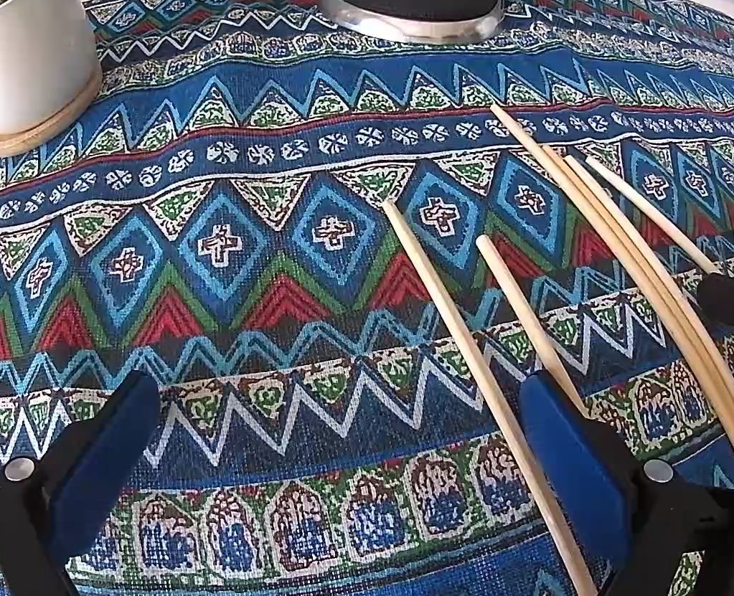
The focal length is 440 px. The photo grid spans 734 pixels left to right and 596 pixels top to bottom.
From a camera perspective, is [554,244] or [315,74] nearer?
[554,244]

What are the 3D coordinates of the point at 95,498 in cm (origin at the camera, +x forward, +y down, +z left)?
(7.1, 4.3, 5.4)

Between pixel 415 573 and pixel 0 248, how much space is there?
186mm

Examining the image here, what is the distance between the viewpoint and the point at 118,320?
0.404ft

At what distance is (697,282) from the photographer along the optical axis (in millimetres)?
143

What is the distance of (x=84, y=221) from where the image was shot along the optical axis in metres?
0.139

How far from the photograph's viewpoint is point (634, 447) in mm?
113

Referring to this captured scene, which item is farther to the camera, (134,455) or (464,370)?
(464,370)

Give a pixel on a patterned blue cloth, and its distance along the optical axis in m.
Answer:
[209, 246], 0.136 m

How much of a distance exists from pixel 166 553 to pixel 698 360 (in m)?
0.175

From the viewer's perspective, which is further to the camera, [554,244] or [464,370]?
[554,244]

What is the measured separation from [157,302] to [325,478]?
0.241 ft

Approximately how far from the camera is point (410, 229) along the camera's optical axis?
145 mm

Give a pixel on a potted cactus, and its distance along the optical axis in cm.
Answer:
(15, 46), 11.6 cm

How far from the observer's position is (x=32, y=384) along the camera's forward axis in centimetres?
10.9

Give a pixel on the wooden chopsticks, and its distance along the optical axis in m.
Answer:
(630, 257), 0.141 m

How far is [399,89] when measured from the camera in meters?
0.184

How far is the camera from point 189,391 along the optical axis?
0.376ft

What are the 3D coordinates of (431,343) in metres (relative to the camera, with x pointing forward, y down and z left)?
(0.126, 0.013, -0.019)

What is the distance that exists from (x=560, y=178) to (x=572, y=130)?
0.137 feet
